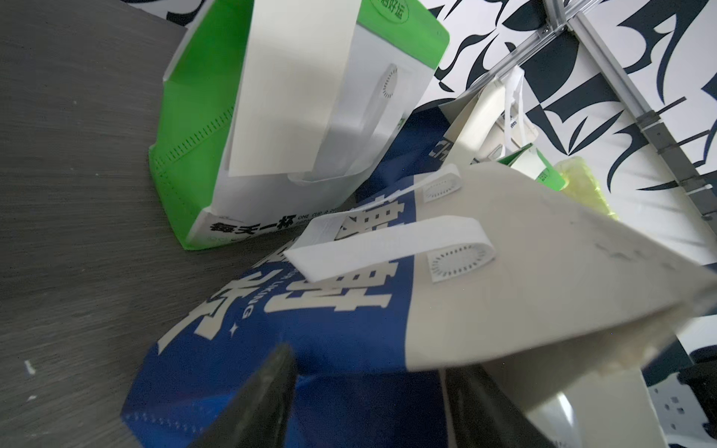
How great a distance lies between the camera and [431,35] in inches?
8.91

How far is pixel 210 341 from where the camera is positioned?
0.414 feet

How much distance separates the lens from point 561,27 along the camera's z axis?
2.193 feet

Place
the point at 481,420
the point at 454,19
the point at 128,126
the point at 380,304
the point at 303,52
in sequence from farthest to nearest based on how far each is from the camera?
1. the point at 454,19
2. the point at 128,126
3. the point at 303,52
4. the point at 380,304
5. the point at 481,420

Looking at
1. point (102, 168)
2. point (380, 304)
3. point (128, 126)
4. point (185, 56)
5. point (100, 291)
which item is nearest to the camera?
point (380, 304)

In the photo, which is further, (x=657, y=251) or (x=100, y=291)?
(x=100, y=291)

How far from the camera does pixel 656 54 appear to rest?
0.580m

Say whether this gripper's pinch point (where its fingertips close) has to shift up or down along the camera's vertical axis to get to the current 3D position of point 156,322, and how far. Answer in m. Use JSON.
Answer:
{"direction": "down", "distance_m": 0.035}

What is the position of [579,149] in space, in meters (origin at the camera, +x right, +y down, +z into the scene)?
(0.579, -0.168, 0.680)

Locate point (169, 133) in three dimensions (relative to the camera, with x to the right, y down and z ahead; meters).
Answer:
(-0.154, -0.060, 0.196)

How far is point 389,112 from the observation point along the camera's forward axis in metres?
0.244

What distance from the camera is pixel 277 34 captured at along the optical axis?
0.120 metres

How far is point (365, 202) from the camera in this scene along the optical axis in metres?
0.217

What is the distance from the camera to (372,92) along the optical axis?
0.206m

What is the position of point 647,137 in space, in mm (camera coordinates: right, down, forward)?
(653, -169, 578)

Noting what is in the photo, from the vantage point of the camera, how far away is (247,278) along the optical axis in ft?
0.587

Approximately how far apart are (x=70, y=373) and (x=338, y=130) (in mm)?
250

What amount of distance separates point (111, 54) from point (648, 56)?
1016mm

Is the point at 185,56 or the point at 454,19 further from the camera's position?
the point at 454,19

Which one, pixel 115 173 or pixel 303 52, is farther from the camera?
pixel 115 173

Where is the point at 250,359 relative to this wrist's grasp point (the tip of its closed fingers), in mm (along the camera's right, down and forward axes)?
(-45, 3, 3)

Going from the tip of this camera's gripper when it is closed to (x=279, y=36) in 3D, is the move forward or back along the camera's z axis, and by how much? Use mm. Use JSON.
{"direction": "forward", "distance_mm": 27}

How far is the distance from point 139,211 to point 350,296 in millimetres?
251

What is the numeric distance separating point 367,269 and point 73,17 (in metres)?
0.411

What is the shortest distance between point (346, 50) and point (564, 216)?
148 millimetres

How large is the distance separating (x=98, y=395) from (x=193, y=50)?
23.5cm

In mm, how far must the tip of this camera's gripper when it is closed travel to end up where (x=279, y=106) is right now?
133
